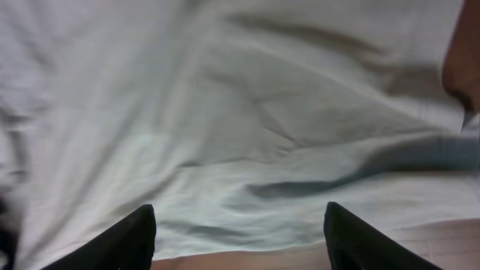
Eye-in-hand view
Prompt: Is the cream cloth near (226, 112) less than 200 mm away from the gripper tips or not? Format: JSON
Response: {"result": true}

